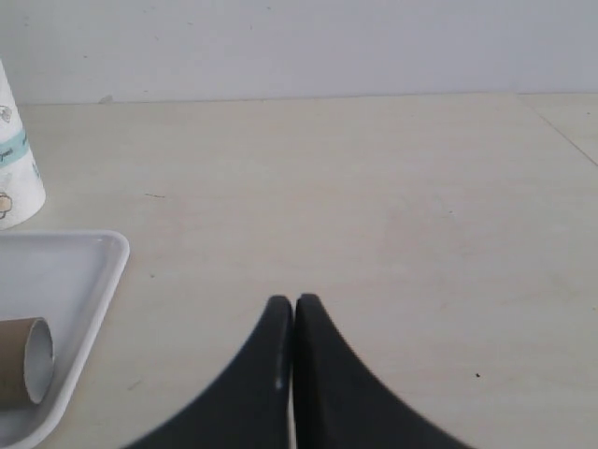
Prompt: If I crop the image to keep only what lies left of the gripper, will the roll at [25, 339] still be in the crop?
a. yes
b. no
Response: a.

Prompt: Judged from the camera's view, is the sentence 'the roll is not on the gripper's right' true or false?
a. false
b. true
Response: b.

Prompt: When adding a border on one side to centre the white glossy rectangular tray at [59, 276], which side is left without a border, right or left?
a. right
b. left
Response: a.

